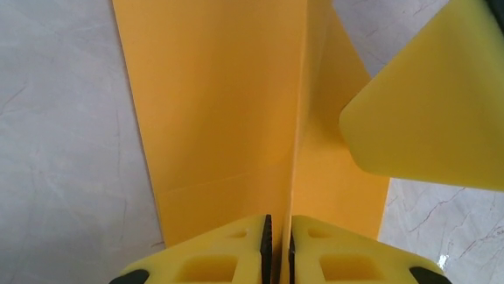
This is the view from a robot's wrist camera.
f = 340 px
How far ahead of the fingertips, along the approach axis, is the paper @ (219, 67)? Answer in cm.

About 4.1 cm.

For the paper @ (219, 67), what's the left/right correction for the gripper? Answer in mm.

19 mm left.

